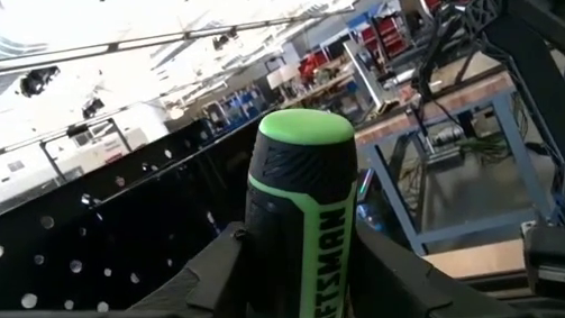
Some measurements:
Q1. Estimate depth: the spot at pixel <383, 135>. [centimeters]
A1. 175 cm

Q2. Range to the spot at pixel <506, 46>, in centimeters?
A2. 43 cm

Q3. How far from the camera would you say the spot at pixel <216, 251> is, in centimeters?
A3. 8 cm

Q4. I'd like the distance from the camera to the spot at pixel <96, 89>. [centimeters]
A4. 450 cm

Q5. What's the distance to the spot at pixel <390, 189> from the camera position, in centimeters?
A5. 185 cm

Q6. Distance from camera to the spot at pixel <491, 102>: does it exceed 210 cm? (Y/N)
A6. N

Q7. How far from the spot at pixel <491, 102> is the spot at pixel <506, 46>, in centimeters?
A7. 129 cm

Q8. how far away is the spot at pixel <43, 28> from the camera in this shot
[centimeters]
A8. 306 cm

